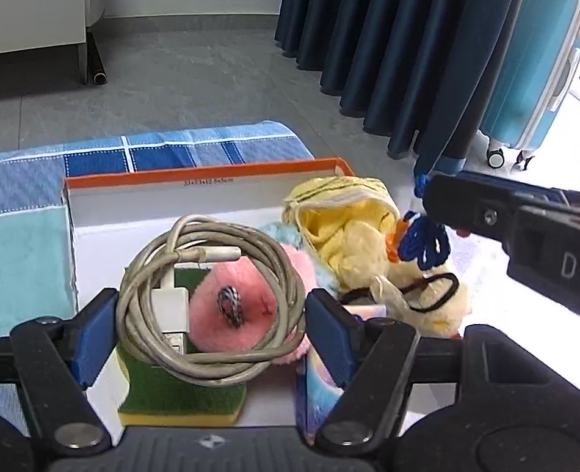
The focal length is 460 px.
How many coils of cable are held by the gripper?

One coil

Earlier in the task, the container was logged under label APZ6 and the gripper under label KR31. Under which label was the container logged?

APZ6

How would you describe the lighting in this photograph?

The scene is evenly and brightly lit, and the main objects are clearly visible.

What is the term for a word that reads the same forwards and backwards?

Such a word is called a palindrome.

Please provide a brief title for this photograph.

Gripper Holding a Coil Above a Container of Assorted Items

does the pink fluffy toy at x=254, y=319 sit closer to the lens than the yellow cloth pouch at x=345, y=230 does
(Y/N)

Y

